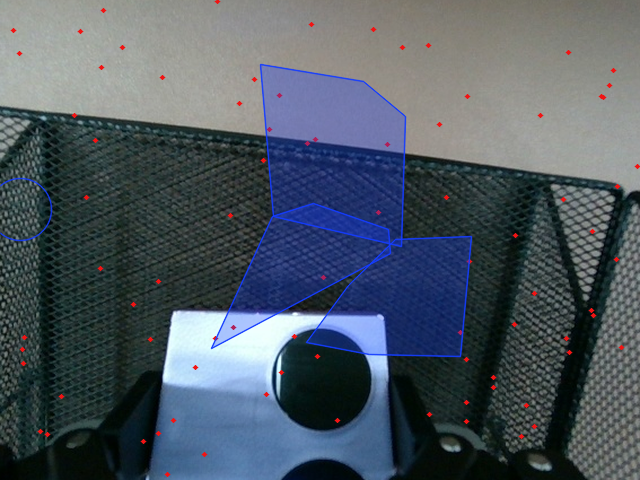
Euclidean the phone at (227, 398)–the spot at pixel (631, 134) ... 23 cm
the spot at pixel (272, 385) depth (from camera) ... 14 cm
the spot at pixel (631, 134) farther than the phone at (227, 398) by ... 8 cm
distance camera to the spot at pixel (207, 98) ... 21 cm
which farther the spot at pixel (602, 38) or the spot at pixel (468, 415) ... the spot at pixel (468, 415)
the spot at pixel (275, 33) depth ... 20 cm
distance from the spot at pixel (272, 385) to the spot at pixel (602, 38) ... 22 cm
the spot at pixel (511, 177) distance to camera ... 21 cm
